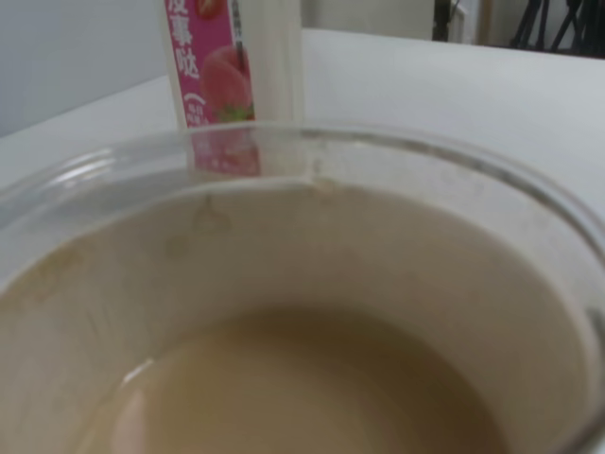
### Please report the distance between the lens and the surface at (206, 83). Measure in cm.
26.9 centimeters

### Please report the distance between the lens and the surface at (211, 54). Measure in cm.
26.1 centimeters

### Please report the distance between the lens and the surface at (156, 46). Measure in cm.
43.2 centimeters

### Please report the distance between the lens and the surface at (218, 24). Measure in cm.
25.3 centimeters

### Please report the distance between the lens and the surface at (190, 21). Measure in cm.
25.9 centimeters

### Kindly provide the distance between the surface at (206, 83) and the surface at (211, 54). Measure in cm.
1.4 centimeters

